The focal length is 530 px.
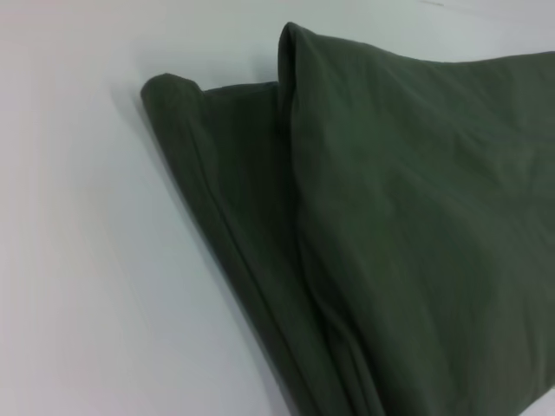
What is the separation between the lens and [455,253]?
0.953 ft

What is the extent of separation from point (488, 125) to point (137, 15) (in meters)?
0.269

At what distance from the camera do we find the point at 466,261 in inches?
11.43

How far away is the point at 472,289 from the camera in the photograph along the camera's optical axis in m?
0.280

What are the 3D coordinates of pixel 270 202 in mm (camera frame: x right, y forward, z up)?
(-1, 261, 5)

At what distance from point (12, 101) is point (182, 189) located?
0.262 ft

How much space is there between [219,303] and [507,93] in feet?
1.167

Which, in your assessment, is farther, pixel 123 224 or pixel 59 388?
pixel 123 224

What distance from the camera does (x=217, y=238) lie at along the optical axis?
0.234 meters

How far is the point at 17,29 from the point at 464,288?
0.839ft

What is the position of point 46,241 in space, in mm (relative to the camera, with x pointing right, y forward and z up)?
(-84, 199, -11)

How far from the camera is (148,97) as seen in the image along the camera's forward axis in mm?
262

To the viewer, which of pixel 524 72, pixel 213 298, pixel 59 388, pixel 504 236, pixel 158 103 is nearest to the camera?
pixel 59 388

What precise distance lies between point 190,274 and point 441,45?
362 mm

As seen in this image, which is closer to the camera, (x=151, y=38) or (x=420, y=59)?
(x=151, y=38)

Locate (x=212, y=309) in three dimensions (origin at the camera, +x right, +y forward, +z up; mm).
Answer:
(-24, 214, -40)

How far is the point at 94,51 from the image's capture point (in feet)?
0.877

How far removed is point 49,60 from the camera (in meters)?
0.250

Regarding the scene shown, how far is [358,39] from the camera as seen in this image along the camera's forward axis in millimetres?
408

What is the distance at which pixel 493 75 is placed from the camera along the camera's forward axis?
1.523 feet

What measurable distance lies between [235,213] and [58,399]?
0.356 feet

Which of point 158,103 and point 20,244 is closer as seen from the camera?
point 20,244

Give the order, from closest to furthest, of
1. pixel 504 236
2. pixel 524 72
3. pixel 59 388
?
pixel 59 388 → pixel 504 236 → pixel 524 72
